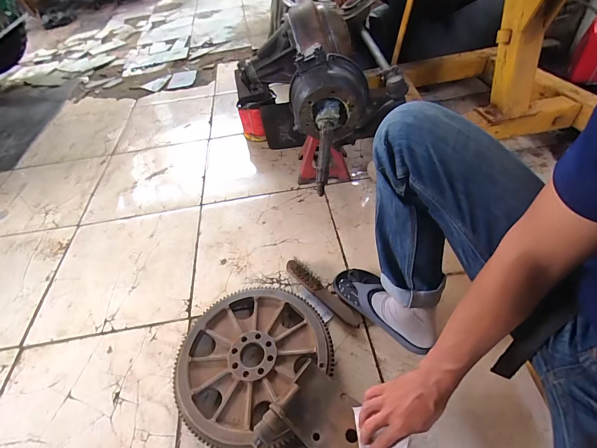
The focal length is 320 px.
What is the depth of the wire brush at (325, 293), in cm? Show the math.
Opposite edges: (287, 262), (359, 326)
Actual size across the view ≈ 23.4 cm
Size in pixels = √((359 - 287)² + (326 - 262)²) = 96 px
Distance = focal length · actual size / size in pixels = 320 · 23.4 / 96 = 78.0 cm
